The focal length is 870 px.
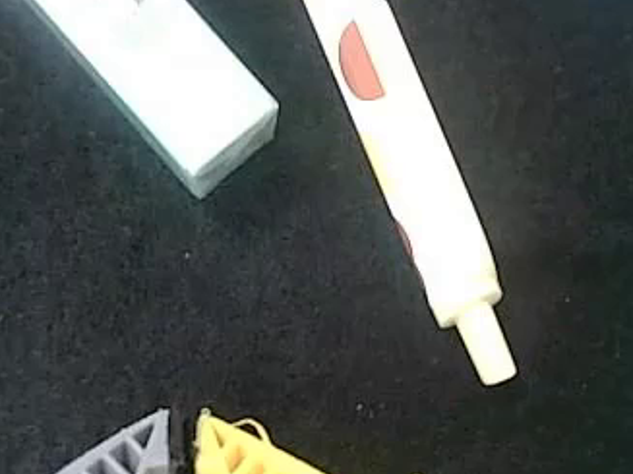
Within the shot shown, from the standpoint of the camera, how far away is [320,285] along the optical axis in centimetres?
15.8

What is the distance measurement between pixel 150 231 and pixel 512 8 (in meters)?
0.08

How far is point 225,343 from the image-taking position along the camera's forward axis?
15.6 cm

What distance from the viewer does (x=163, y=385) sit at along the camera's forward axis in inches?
6.13

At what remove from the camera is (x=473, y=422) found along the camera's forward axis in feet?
0.49

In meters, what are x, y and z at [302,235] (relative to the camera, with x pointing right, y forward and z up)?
(-0.002, 0.160, 0.000)

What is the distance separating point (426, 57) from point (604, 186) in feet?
0.13

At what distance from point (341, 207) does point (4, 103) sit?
69 millimetres

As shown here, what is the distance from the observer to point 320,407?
0.15 m

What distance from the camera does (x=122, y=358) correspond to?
0.16 metres

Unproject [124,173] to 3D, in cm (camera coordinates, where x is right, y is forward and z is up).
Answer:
(-3.6, 16.6, 1.2)

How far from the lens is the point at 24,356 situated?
0.522 ft

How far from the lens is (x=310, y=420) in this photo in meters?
0.15

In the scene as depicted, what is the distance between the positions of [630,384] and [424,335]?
0.116 feet

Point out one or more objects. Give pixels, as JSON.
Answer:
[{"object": "white eraser", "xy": [101, 12]}, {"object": "cream pen", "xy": [382, 128]}]
